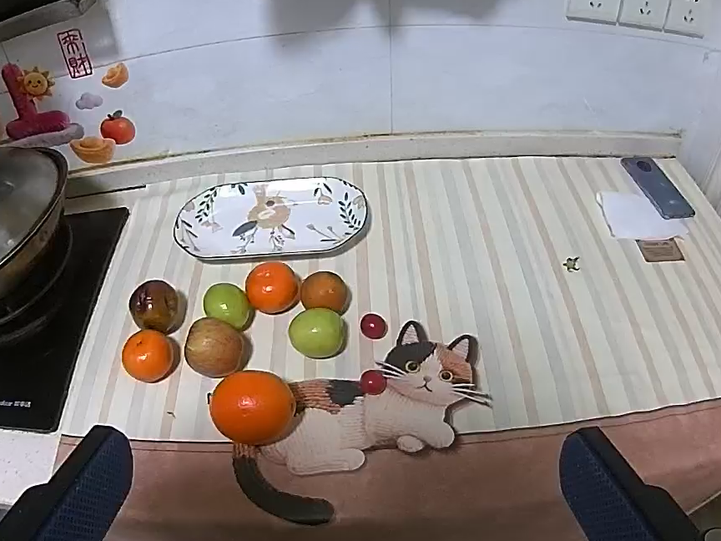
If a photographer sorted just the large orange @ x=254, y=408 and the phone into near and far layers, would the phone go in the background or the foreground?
the background
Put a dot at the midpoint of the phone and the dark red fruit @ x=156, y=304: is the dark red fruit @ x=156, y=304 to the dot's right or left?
left
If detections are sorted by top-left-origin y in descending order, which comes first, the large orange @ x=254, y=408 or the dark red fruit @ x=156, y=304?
the large orange
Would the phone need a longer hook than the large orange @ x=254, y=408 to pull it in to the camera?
yes
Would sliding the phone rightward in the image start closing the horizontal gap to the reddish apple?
no
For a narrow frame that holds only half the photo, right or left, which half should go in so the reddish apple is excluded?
right
